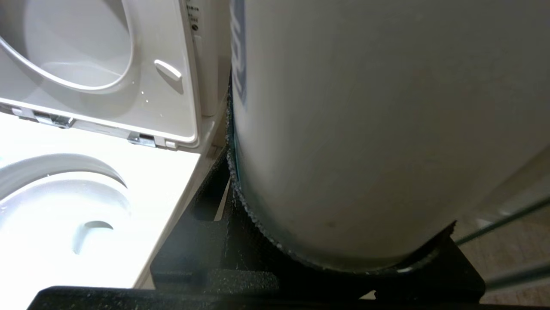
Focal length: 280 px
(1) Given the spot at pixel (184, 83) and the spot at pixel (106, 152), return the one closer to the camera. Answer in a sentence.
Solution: Weighing the spot at pixel (184, 83) against the spot at pixel (106, 152) for camera distance, the nearer is the spot at pixel (184, 83).
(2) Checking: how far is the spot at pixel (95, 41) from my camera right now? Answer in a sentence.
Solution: The camera sees the spot at pixel (95, 41) at a depth of 44.6 cm.
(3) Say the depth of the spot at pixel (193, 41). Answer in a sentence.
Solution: From where the picture was taken, the spot at pixel (193, 41) is about 41.7 cm away.
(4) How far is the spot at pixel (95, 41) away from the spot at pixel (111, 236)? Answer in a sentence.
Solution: As the crow flies, the spot at pixel (95, 41) to the spot at pixel (111, 236) is 42.6 cm.
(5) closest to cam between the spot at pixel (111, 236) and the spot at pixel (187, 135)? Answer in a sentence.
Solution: Checking the spot at pixel (111, 236) against the spot at pixel (187, 135), the one with less depth is the spot at pixel (187, 135).
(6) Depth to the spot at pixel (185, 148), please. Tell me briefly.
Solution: The spot at pixel (185, 148) sits 56.4 cm from the camera.
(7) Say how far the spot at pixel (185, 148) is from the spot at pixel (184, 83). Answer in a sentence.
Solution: The segment joining the spot at pixel (185, 148) and the spot at pixel (184, 83) has a length of 15.6 cm.
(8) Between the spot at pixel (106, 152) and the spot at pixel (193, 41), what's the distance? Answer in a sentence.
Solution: A string stretched from the spot at pixel (106, 152) to the spot at pixel (193, 41) would measure 29.3 cm.
